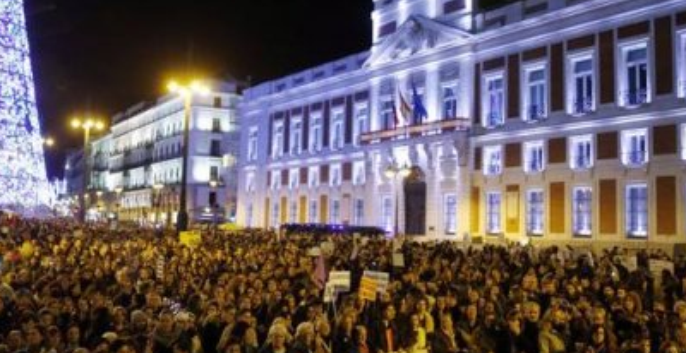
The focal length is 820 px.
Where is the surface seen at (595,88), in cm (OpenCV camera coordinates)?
(1161, -408, 3793)

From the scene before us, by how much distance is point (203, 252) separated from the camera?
71.5 ft

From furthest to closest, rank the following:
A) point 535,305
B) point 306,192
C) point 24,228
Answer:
point 306,192, point 24,228, point 535,305

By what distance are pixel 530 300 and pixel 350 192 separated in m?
41.8

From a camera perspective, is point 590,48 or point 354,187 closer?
point 590,48

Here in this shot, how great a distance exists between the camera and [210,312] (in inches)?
424

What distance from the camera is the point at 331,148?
186 feet

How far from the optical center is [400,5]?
50.5m

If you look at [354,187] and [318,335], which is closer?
[318,335]

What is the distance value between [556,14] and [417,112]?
9.98m

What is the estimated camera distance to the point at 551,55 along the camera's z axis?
40399 mm

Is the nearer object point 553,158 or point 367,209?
point 553,158

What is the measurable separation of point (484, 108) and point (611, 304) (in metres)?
30.9

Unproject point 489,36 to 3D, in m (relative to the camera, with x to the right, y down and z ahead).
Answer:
(7.76, -7.42, 43.40)

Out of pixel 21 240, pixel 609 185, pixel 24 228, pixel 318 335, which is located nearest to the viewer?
pixel 318 335

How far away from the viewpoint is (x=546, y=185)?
39700 mm

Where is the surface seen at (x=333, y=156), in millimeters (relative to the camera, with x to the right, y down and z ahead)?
(-663, -1373, 56357)

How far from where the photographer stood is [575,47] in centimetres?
3911

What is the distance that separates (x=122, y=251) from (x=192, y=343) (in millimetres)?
12950

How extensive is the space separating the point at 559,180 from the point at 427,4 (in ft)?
49.0

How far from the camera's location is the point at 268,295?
510 inches

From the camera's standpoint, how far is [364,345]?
33.0 ft

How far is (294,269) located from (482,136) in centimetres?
2728
